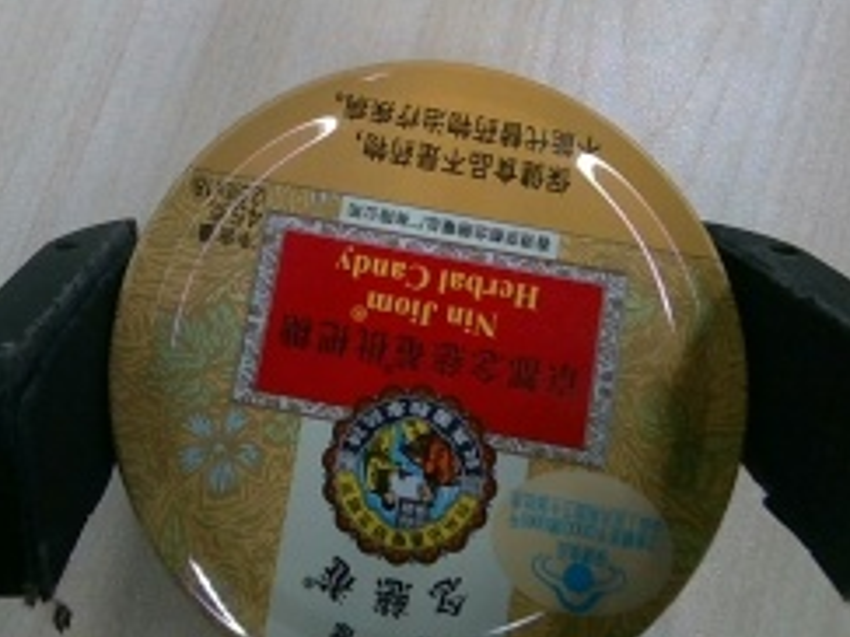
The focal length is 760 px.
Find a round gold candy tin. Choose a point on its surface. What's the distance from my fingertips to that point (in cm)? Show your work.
Where the fingertips would meet: pixel (411, 271), depth ≈ 11.4 cm
Round gold candy tin: pixel (425, 379), depth ≈ 7.8 cm
Ahead = object depth - fingertip depth = 7.8 - 11.4 = -3.6 cm
Right of the fingertips ≈ -0.2 cm
Down from the fingertips ≈ 0.9 cm
Straight-line distance = sqrt(ahead^2 + right^2 + down^2) = sqrt((-3.6)^2 + (-0.2)^2 + 0.9^2) = 3.7 cm
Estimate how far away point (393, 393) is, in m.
0.078
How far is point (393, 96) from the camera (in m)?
0.082
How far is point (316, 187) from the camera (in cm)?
8.0
